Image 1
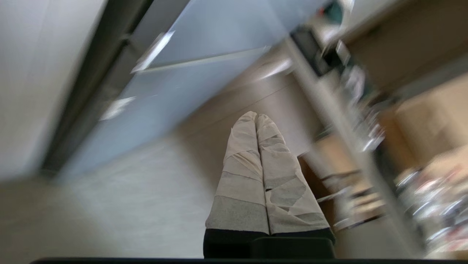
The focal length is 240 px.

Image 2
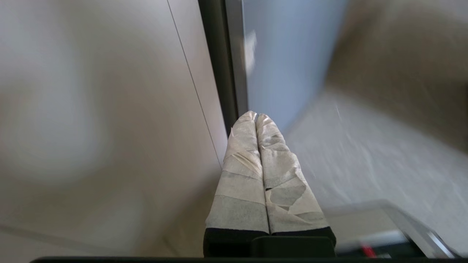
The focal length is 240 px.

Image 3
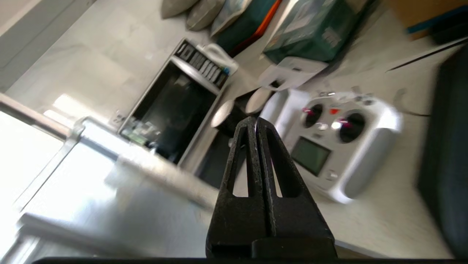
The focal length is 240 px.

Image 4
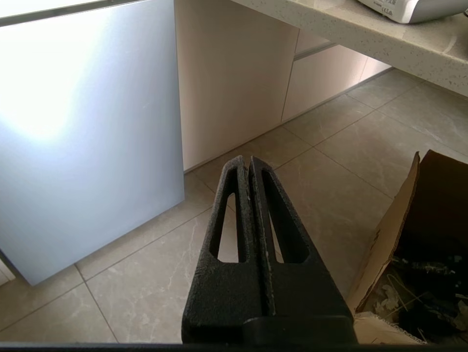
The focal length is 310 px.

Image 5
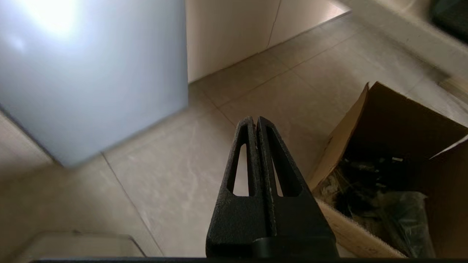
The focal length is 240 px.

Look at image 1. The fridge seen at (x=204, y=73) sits 69.5 cm from the camera.
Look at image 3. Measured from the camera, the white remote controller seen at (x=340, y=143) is 35.2 cm away.
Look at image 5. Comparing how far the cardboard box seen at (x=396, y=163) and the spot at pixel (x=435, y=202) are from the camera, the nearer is the spot at pixel (x=435, y=202).
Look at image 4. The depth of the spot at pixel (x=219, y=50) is 106.2 cm.
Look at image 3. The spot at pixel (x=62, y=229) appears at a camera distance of 58.0 cm.
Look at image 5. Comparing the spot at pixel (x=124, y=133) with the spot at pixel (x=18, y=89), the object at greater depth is the spot at pixel (x=124, y=133).
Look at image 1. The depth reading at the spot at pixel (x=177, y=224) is 121.4 cm.
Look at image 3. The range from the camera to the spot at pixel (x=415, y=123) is 32.9 cm.
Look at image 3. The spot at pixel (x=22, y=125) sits 56.7 cm from the camera.
